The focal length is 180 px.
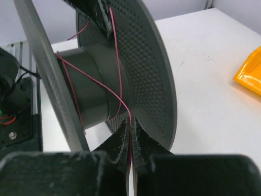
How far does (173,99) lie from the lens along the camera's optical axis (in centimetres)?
12.5

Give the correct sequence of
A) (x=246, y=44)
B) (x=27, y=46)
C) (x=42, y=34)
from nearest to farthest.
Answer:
(x=42, y=34)
(x=246, y=44)
(x=27, y=46)

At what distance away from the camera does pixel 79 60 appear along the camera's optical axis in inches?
5.99

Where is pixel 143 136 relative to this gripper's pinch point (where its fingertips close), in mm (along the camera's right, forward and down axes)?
(6, -50, 3)

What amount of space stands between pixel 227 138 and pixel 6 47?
710 millimetres

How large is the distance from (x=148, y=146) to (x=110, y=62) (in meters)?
0.10

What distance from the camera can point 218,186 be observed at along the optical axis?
2.9cm

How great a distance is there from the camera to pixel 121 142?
9.0 centimetres

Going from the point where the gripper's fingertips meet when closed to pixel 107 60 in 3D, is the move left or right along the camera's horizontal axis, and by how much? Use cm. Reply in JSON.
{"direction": "left", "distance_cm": 2.1}

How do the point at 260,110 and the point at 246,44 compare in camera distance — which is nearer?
the point at 260,110

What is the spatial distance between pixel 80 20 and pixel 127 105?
0.11m

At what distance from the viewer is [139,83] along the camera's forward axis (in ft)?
0.50

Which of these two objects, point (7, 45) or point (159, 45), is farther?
point (7, 45)

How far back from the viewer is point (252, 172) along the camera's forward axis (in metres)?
0.03

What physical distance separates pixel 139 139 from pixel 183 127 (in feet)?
0.96

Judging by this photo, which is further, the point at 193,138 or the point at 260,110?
the point at 260,110

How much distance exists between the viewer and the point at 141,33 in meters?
0.13

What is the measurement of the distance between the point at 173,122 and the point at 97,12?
0.367 feet

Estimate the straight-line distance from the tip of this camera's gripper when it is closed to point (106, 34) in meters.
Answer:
0.08

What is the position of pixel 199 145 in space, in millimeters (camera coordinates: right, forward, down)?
(134, 337, 92)

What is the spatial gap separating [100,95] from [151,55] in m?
0.06

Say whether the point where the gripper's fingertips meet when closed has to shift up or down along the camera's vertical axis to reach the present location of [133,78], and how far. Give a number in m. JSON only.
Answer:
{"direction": "up", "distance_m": 0.037}

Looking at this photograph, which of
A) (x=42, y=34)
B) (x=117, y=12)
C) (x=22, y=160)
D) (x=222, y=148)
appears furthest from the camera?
(x=222, y=148)

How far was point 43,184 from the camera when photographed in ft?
0.10

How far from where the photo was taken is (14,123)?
383mm

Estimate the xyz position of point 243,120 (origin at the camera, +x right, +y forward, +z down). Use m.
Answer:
(0.241, 0.367, 0.047)

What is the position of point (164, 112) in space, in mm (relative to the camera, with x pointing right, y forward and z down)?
(27, 139, 11)
